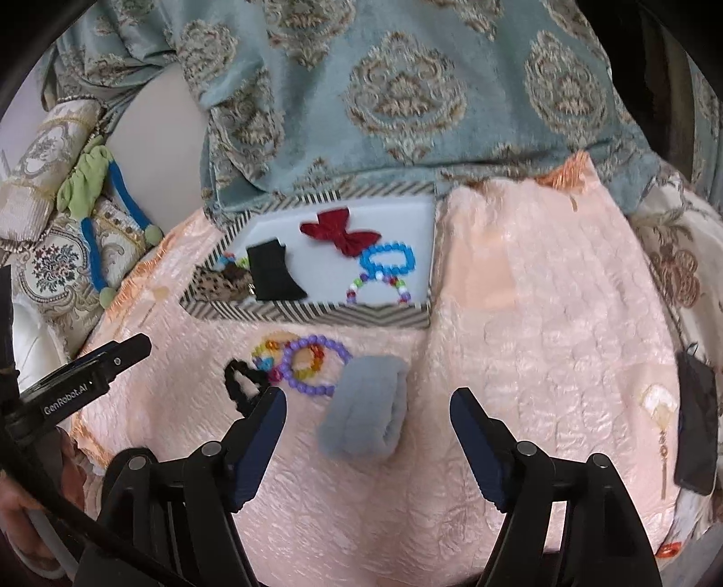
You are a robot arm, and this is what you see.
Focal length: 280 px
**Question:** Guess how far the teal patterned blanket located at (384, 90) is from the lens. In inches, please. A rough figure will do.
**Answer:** 14 inches.

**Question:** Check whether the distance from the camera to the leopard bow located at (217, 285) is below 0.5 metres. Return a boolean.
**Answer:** True

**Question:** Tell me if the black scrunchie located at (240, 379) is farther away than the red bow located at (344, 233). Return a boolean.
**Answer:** False

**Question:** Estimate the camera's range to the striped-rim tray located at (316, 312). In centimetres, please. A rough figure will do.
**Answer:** 26 centimetres.

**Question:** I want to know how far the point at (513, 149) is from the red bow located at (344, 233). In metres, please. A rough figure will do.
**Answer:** 0.32 metres.

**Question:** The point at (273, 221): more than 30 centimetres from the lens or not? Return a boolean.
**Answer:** True

